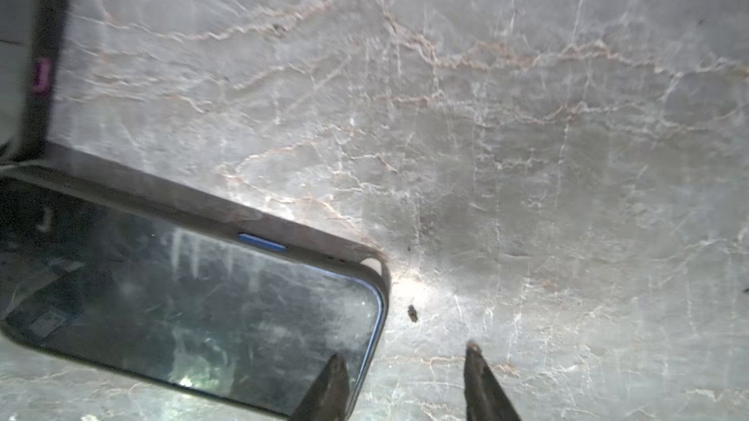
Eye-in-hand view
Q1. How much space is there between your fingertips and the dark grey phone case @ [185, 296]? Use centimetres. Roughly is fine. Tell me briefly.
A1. 9 cm, roughly.

